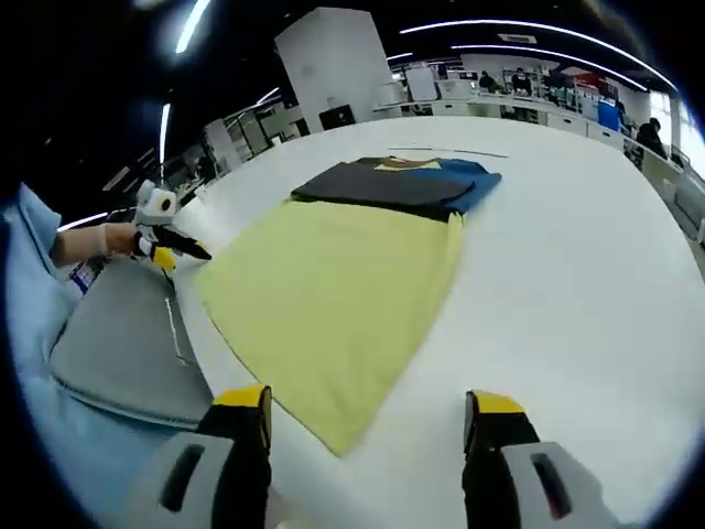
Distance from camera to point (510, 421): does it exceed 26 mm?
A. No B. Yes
B. Yes
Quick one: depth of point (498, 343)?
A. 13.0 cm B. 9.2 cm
A. 13.0 cm
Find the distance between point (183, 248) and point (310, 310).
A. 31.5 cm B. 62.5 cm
A. 31.5 cm
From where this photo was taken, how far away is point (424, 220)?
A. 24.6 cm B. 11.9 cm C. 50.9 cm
A. 24.6 cm
